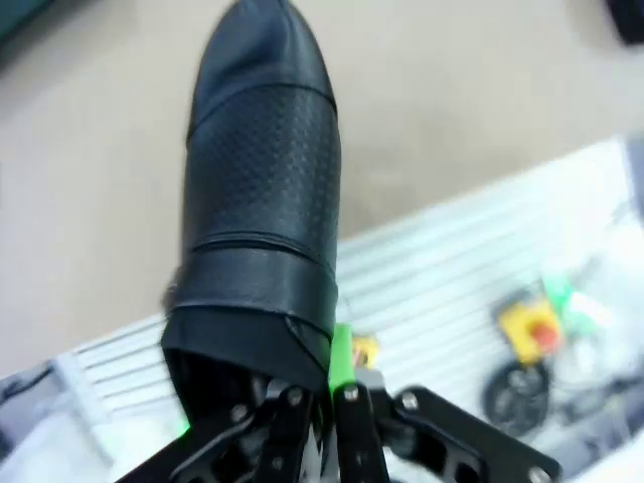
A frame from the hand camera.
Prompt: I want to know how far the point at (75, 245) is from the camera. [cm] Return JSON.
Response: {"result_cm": 33.2}

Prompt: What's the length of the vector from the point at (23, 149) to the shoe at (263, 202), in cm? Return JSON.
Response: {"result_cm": 37.9}

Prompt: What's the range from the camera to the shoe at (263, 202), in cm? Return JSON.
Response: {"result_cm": 13.1}

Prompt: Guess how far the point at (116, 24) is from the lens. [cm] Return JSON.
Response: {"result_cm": 28.6}

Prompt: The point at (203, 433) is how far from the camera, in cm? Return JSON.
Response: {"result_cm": 9.2}

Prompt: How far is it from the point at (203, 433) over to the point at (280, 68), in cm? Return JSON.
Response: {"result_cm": 14.4}

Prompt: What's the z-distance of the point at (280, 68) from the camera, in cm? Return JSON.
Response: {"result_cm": 14.8}

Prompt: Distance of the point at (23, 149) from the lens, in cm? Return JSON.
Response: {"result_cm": 30.6}

